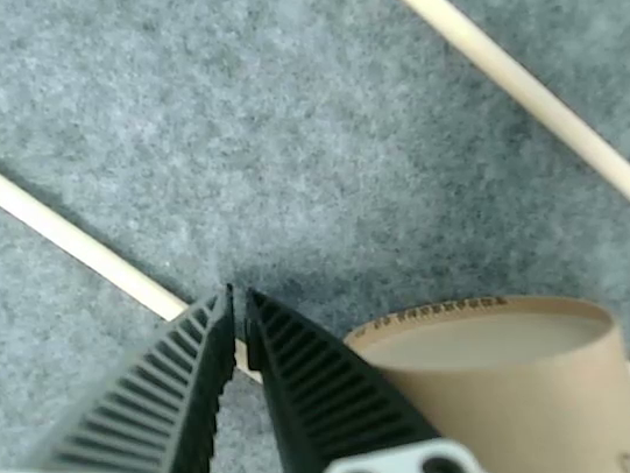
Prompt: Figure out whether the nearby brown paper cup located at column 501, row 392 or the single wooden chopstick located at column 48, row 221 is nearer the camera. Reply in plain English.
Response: Of the single wooden chopstick located at column 48, row 221 and the nearby brown paper cup located at column 501, row 392, the one in front from the camera's view is the nearby brown paper cup.

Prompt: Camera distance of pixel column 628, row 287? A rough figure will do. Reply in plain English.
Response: From where the picture was taken, pixel column 628, row 287 is about 14cm away.

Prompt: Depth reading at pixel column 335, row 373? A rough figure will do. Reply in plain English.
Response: In this image, the depth of pixel column 335, row 373 is roughly 9cm.

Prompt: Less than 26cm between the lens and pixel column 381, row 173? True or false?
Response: True.

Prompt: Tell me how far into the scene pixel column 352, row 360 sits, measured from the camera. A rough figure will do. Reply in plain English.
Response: The estimated depth of pixel column 352, row 360 from the camera is 10cm.

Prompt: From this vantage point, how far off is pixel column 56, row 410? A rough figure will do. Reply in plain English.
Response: From the lens, pixel column 56, row 410 is about 13cm away.

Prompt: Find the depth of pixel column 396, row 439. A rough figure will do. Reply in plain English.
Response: Measured from the camera, pixel column 396, row 439 is 8cm away.

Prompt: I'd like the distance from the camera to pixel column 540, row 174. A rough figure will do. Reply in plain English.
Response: From where the picture was taken, pixel column 540, row 174 is about 13cm away.

